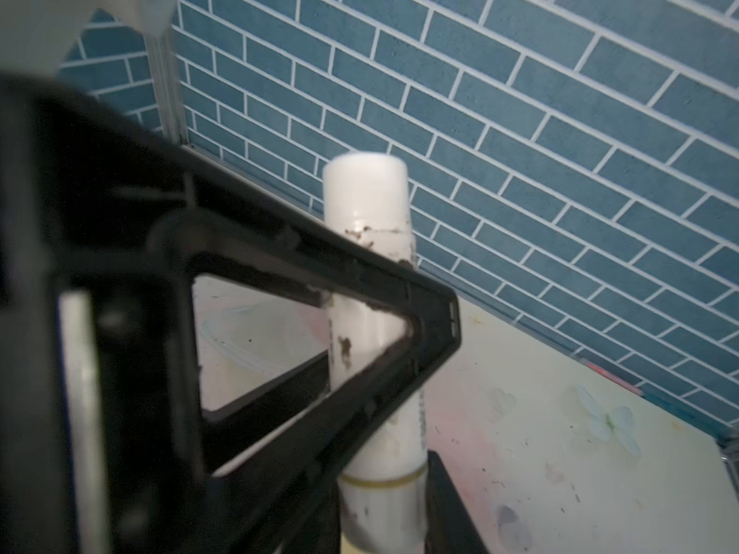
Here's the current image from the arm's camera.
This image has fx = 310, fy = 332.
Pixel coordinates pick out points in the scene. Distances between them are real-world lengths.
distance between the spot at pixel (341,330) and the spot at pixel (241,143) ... 670 millimetres.
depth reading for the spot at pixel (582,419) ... 470 millimetres.
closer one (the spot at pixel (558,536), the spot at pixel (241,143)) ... The spot at pixel (558,536).
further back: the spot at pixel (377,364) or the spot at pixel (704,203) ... The spot at pixel (704,203).
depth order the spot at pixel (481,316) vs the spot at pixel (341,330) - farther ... The spot at pixel (481,316).
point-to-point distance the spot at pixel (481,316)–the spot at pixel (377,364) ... 531 millimetres.
